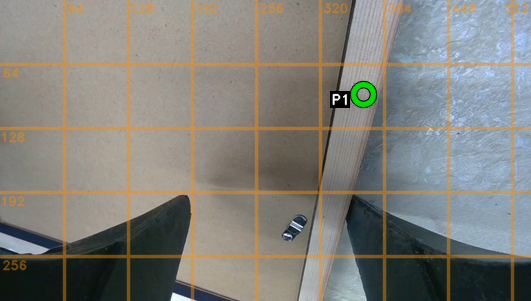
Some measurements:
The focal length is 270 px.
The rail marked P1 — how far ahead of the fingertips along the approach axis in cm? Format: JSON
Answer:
{"value_cm": 0.5}
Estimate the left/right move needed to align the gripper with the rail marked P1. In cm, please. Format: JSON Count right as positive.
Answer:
{"right_cm": 3.8}
